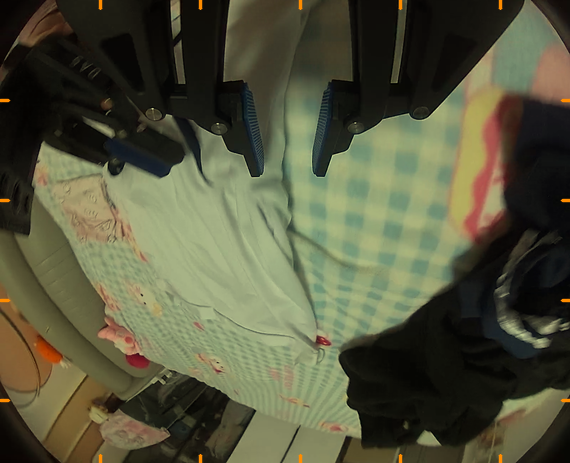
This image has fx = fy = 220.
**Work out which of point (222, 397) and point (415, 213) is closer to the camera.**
Point (415, 213).

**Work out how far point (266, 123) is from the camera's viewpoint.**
~14.0cm.

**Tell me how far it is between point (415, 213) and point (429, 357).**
~14.5cm.

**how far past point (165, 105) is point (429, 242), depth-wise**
~8.0cm.

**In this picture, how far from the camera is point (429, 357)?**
~15.4cm.

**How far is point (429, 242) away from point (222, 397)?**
~212.5cm.

